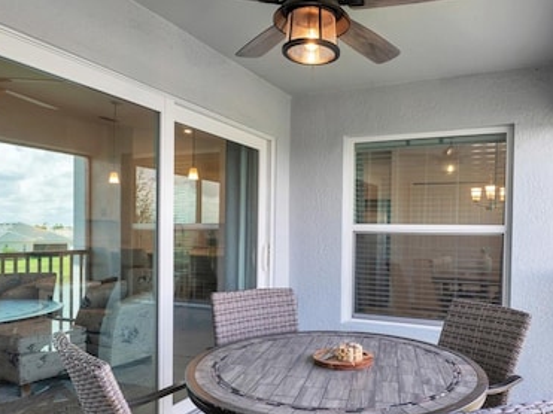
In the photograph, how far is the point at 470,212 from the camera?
11.0 feet

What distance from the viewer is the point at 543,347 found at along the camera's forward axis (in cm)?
288

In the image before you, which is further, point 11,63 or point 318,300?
point 318,300

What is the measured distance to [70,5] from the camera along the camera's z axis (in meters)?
2.39

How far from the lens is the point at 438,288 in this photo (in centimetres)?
347

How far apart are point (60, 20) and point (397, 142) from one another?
259 cm

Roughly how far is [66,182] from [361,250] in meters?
2.43

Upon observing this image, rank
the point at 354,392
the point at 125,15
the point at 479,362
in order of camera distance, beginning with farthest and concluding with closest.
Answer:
the point at 125,15, the point at 479,362, the point at 354,392

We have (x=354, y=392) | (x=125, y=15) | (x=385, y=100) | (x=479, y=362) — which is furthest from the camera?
(x=385, y=100)

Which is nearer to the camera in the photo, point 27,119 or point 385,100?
point 27,119

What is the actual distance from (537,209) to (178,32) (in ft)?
9.36

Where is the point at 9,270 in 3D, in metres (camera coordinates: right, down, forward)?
(-1.24, 0.31, 2.20)

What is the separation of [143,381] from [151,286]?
0.62m

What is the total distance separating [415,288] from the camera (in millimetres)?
3579

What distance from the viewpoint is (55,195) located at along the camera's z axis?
7.84ft

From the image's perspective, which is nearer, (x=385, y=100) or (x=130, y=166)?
(x=130, y=166)

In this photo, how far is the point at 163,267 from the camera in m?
2.86

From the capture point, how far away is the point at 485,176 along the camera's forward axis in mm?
3338

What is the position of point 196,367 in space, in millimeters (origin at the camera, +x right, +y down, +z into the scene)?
(-320, 664, 1756)

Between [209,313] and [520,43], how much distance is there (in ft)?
9.62

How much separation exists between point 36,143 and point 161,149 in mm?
736

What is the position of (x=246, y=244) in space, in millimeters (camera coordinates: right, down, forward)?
(-239, 348, 3803)

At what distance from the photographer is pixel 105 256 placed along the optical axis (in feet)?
8.54
